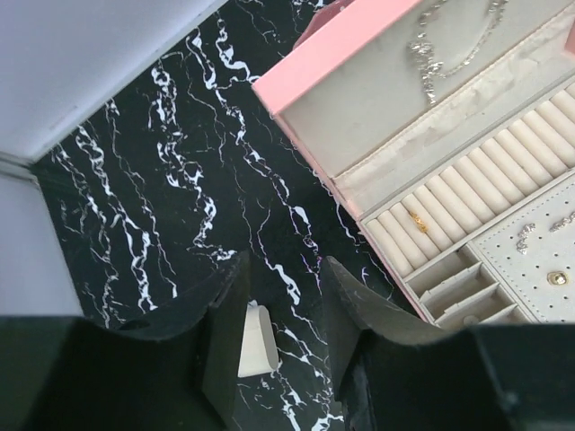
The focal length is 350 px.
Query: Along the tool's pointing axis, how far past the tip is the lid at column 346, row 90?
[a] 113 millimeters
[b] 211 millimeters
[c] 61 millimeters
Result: [a] 113 millimeters
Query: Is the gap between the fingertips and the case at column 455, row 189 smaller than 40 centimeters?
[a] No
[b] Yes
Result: [b] Yes
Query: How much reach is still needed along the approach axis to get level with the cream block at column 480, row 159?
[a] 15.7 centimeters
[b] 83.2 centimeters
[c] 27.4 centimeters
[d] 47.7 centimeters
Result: [a] 15.7 centimeters
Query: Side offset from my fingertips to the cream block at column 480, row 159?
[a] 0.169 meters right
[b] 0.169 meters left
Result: [a] 0.169 meters right
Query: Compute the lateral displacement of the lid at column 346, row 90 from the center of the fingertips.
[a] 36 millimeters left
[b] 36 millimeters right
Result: [b] 36 millimeters right
